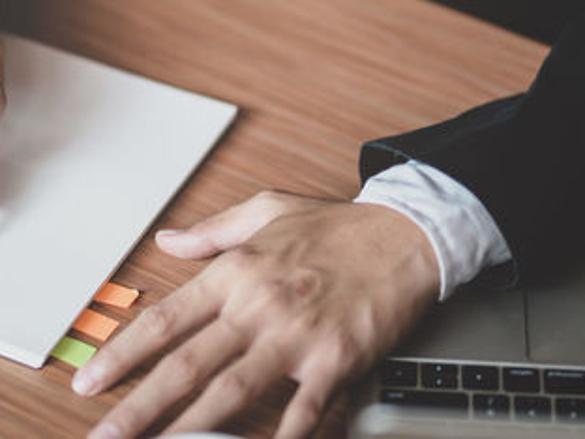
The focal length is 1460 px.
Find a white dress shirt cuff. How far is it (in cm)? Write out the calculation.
Location: (441, 220)
Endpoints: (387, 169), (494, 265)
Apparent size = √((494 − 387)² + (265 − 169)²) = 144 px
Real size ≈ 6.3 cm
Depth = focal length × real size ÷ apparent size = 1460 × 6.3 ÷ 144 = 63.9 cm
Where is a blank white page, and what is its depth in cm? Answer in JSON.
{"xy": [30, 212], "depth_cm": 66.2}
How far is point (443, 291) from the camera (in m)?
0.63
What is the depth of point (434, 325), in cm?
62.9
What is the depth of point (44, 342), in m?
0.61
